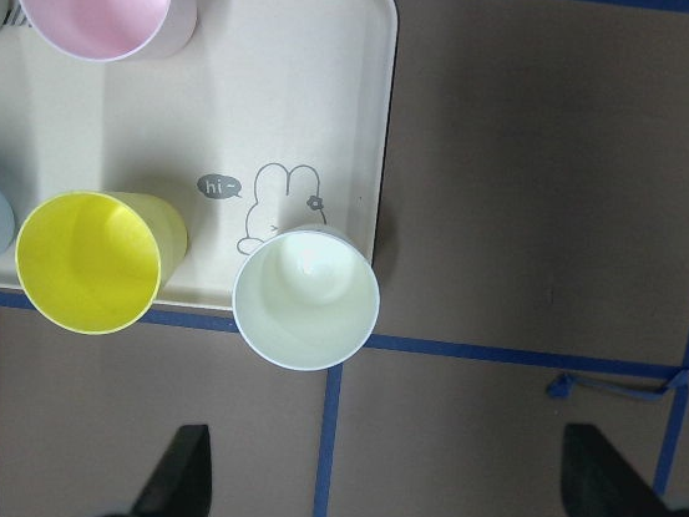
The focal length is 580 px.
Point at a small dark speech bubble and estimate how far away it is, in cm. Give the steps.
Pixel: (214, 186)
Opposite edges: (197, 186), (241, 186)
Apparent span = 241 - 197 = 44 px
Physical span ≈ 2.8 cm
Depth = focal length · physical span / apparent span = 580 · 2.8 / 44 = 36.9 cm
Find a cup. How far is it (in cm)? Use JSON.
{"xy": [99, 252], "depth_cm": 35.8}
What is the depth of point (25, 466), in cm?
41.5
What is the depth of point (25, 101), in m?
0.37
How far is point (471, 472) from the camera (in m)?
0.41
